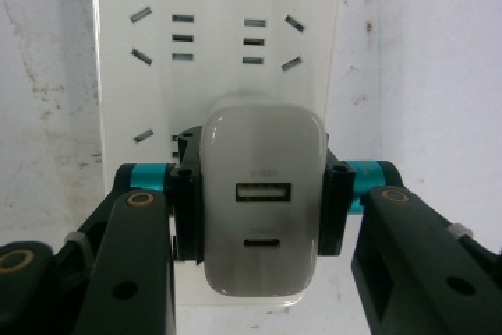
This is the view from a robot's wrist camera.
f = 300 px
Q: The white USB charger stays put; to reach it, must the power strip move farther from the camera or closer to it?
A: Closer.
Q: is a 10mm opening between the fingers wide enough for the white USB charger?
A: No.
Q: If someone slid the white USB charger over to the power strip, would it travel up or down in the frame?
A: Up.
